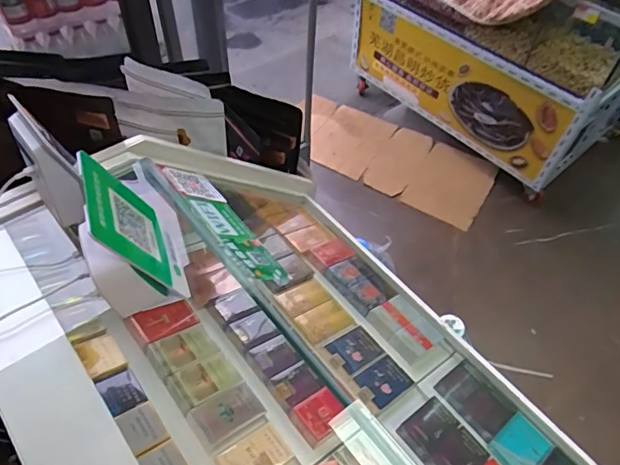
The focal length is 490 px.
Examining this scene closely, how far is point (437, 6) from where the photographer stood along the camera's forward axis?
1.50 meters

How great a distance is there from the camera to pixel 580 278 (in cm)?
158.9

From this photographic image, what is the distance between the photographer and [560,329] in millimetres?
1483

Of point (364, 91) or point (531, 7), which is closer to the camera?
point (531, 7)

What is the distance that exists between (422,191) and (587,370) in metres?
0.75

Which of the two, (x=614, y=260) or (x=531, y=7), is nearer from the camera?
(x=531, y=7)

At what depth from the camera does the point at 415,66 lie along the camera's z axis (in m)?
1.75

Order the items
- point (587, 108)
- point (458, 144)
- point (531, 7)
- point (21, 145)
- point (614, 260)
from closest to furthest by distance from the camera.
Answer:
1. point (21, 145)
2. point (531, 7)
3. point (587, 108)
4. point (614, 260)
5. point (458, 144)

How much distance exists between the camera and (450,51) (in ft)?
5.28

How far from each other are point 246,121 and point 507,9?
0.86 meters

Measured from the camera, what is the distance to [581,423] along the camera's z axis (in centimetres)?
134.3

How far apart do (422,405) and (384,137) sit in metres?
1.33

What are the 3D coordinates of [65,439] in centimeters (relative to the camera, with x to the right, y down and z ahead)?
(-25.3, 21.4, 50.4)

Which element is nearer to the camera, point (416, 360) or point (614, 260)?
point (416, 360)

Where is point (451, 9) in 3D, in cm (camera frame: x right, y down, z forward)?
(42.8, -67.3, 147.1)

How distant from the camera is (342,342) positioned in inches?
30.55

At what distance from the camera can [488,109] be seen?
163.3 cm

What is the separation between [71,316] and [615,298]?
1.58 metres

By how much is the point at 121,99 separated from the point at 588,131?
1582 millimetres

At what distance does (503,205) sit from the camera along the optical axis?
173.3cm

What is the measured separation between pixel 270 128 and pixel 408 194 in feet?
3.03

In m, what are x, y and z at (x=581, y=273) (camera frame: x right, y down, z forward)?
(0.890, 0.134, 1.596)

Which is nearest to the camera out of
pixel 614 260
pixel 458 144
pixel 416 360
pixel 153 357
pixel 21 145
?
pixel 21 145
